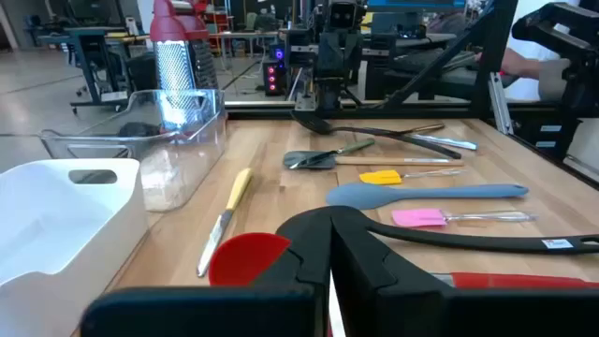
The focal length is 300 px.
* **the white tray at column 73, row 226 left/right of gripper:** left
* **fingertip proximity the black spoon at column 309, row 121 or the yellow-handled knife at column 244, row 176:** yellow-handled knife
* **the white tray at column 73, row 226 above/below tool axis (wrist cam) (mm; positive means down):** 101
* **the white tray at column 73, row 226 ahead of fingertips along the gripper's axis (mm):** 170
